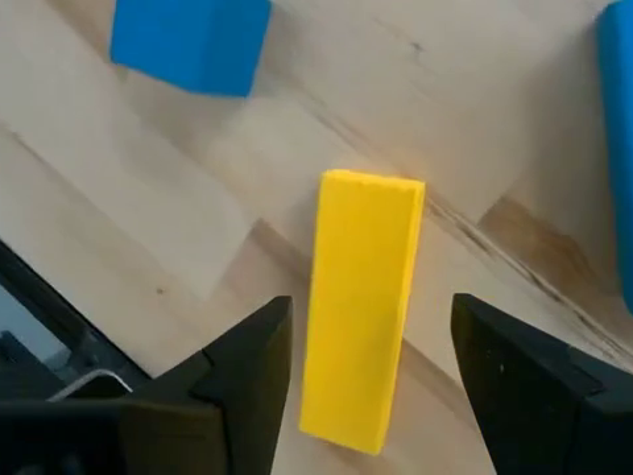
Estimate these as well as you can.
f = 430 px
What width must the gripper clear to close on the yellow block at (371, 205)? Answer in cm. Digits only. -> 2.8
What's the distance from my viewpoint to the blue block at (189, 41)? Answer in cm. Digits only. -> 11.7
